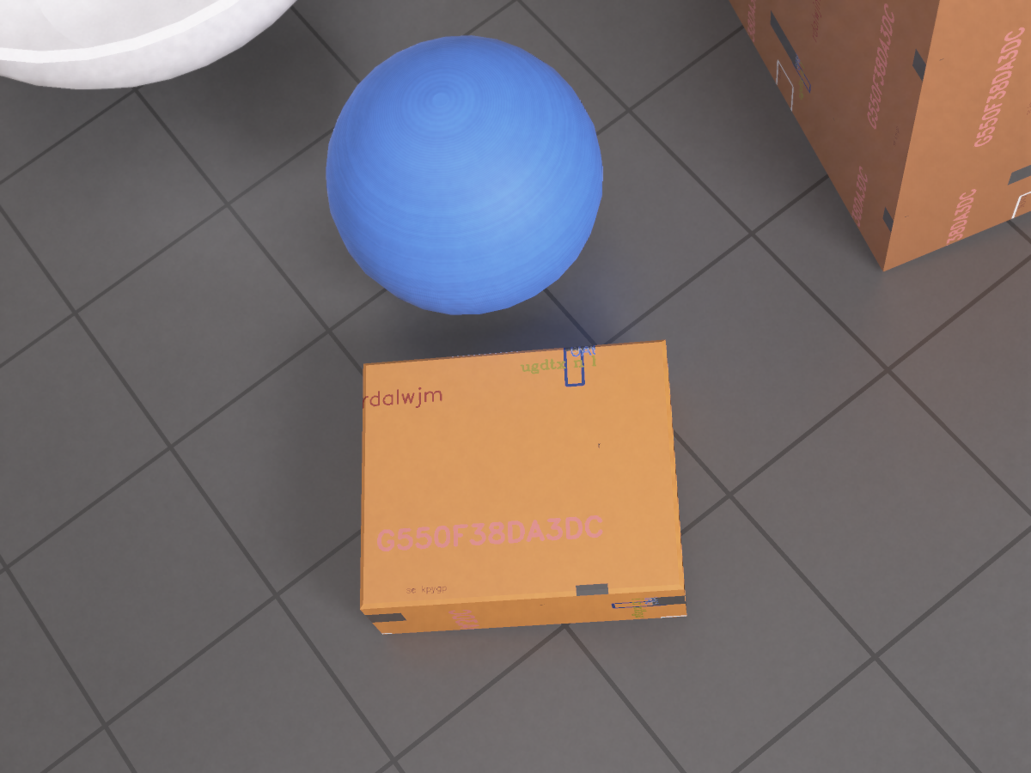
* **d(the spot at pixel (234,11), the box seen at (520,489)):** 0.120 metres
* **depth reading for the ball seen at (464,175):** 0.278 metres
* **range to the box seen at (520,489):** 0.285 metres
